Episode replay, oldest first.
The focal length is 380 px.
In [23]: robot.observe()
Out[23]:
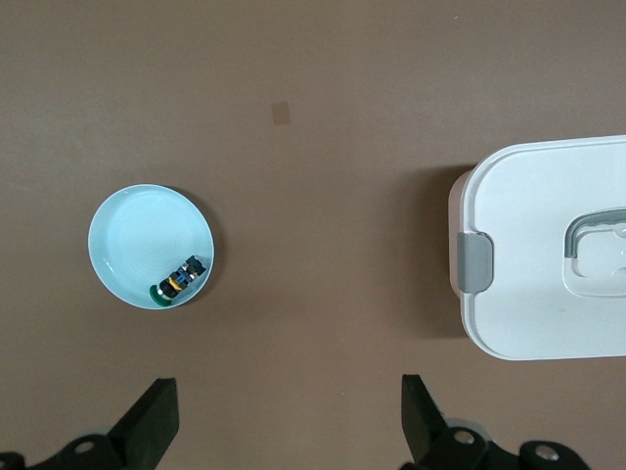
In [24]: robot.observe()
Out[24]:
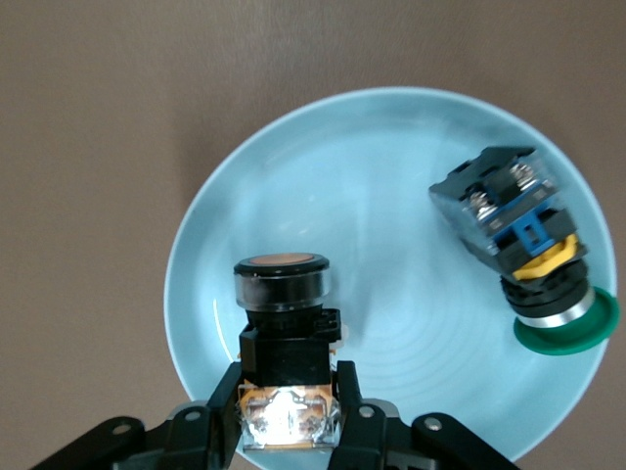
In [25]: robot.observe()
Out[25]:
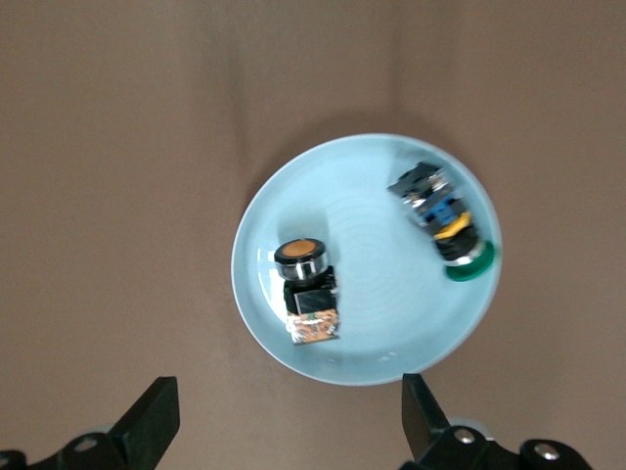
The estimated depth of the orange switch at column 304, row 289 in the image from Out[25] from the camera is 25.1 centimetres.
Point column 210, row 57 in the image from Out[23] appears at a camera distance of 52.1 centimetres.
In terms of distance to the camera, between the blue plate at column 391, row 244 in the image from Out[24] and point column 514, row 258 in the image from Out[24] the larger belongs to the blue plate at column 391, row 244 in the image from Out[24].
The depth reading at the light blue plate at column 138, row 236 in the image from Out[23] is 56.6 centimetres.
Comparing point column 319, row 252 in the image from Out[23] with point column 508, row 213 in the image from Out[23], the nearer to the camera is point column 508, row 213 in the image from Out[23].
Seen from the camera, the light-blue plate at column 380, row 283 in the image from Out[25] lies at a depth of 28.6 centimetres.
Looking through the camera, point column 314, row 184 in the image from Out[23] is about 54.4 centimetres away.
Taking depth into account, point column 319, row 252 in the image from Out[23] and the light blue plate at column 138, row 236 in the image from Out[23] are 27.2 centimetres apart.
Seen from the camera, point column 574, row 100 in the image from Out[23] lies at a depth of 51.2 centimetres.
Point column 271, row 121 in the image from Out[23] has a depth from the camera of 53.2 centimetres.
